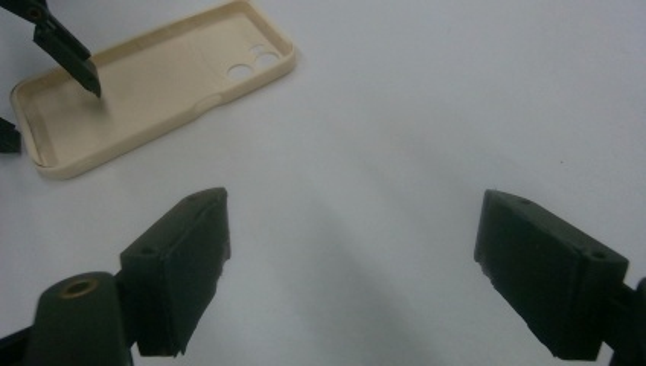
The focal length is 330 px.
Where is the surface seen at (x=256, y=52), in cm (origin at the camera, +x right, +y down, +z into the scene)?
(-4.7, -9.2, 23.4)

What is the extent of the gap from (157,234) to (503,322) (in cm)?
15.5

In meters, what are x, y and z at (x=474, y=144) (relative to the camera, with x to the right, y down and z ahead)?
(0.092, -0.024, 0.201)

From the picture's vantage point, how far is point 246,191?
0.185 m

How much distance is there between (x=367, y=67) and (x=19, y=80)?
0.776 ft

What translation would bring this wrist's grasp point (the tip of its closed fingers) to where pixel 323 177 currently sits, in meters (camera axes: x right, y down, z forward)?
(-0.008, -0.010, 0.077)

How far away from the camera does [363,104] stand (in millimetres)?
215

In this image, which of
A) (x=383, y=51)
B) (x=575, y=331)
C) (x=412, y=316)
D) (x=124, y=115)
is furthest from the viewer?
(x=383, y=51)

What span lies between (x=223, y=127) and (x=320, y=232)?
3.58 inches

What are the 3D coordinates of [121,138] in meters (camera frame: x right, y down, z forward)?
(-0.118, -0.026, 0.193)

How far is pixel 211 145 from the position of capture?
0.199 meters

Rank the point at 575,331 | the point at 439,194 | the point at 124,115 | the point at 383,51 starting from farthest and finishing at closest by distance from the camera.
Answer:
the point at 383,51 > the point at 124,115 > the point at 439,194 > the point at 575,331

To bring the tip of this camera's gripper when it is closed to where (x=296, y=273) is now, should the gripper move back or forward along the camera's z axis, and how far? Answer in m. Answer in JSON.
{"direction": "forward", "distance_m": 0.052}

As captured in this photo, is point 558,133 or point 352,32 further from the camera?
point 352,32

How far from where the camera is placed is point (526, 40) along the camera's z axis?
0.804ft

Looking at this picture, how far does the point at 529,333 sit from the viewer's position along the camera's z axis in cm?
15.1

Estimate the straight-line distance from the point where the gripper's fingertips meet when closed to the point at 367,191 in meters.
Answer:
0.075

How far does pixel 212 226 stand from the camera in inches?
3.37

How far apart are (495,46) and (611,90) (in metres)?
0.080

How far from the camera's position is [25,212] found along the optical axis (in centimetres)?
17.8

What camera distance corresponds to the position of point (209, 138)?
0.661 feet

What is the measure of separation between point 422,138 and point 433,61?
0.068 meters

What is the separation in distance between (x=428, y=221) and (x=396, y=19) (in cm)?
16.7

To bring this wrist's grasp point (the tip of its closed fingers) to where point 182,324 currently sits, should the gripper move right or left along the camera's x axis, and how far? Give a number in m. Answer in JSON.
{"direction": "left", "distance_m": 0.038}

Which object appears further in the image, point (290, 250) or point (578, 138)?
point (578, 138)

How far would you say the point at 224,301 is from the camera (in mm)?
158
